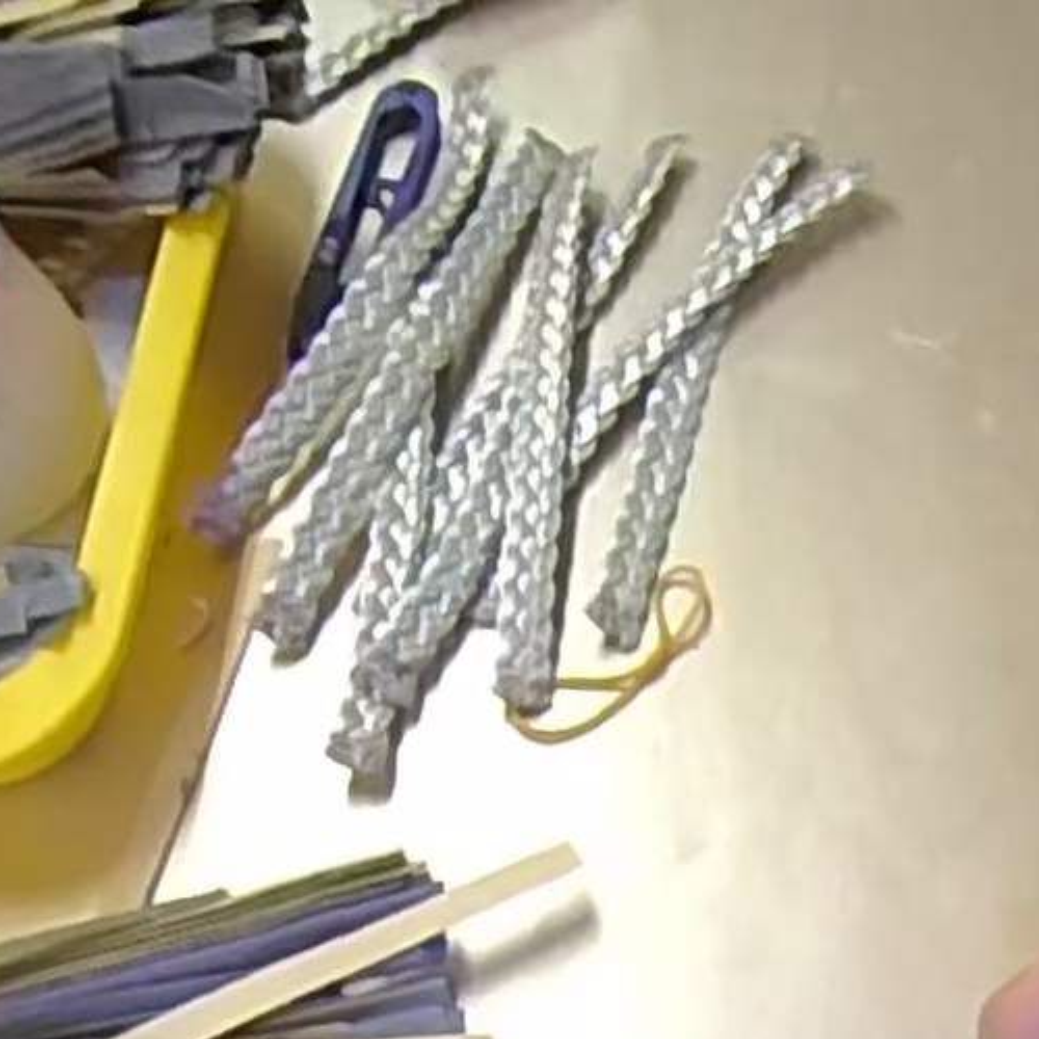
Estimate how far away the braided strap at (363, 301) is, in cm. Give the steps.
Endpoints: (489, 101), (216, 544)
Physical size ≈ 13.2 cm
Apparent size = √((489 - 216)² + (544 - 101)²) = 520 px
Focal length ≈ 1610 px
Depth = focal length × physical size / apparent size = 1610 × 13.2 / 520 = 40.9 cm
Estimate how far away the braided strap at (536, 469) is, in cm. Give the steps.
Endpoints: (557, 173), (518, 715)
Physical size ≈ 13.0 cm
Apparent size = √((557 - 518)² + (715 - 173)²) = 543 px
Depth = focal length × physical size / apparent size = 1610 × 13.0 / 543 = 38.5 cm
